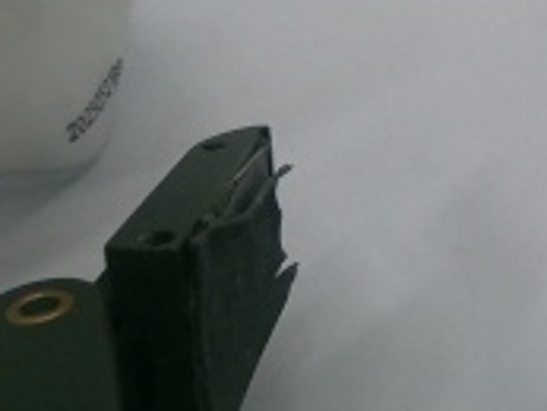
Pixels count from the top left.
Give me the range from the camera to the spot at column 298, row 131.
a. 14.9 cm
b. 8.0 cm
a. 14.9 cm
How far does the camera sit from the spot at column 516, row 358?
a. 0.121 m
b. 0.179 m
a. 0.121 m
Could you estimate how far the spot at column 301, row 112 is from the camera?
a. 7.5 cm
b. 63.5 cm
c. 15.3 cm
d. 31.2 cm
c. 15.3 cm
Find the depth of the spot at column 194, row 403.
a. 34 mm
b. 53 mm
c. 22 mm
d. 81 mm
d. 81 mm
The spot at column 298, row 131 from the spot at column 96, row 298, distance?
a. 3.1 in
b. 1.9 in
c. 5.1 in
a. 3.1 in
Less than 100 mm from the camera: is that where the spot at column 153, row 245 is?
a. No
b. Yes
b. Yes
